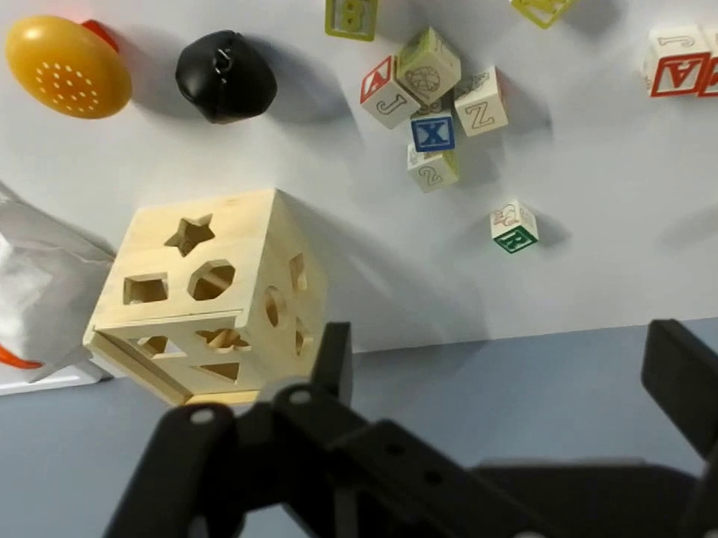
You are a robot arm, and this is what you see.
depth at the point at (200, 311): 426 millimetres
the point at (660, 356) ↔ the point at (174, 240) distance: 424 millimetres
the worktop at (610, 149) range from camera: 417 millimetres
